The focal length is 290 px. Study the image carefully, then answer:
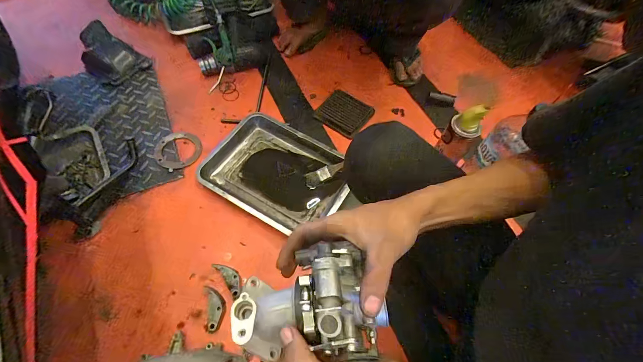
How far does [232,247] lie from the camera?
2.162ft

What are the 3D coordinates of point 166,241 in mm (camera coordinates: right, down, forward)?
(-358, 141, 666)

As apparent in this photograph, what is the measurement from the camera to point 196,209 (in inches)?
27.73

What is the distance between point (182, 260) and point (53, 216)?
0.282m

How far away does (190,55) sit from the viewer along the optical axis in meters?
0.912

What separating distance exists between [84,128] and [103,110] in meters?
0.109

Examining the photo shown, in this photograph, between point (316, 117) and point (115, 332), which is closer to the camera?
point (115, 332)

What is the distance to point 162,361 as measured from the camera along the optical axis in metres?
0.506

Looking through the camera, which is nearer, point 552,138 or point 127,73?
point 552,138

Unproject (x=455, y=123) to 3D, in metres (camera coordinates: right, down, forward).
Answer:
(0.279, -0.120, 0.601)

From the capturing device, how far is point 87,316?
557mm

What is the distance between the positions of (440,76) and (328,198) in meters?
0.580

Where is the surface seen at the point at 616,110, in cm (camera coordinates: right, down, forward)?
(29.9, -7.2, 29.3)

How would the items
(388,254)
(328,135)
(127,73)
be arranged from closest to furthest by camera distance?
(388,254) → (328,135) → (127,73)

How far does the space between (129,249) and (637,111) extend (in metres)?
0.856

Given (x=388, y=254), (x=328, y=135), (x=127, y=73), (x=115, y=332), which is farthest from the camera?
(x=127, y=73)

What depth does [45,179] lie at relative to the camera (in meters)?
0.628

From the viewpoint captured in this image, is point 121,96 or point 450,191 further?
point 121,96

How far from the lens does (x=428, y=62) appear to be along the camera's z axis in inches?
36.96

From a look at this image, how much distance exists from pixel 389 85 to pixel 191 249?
0.751 metres

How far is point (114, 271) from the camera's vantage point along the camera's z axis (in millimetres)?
614

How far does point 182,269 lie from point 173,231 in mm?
100

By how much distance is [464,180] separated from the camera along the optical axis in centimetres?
32.2
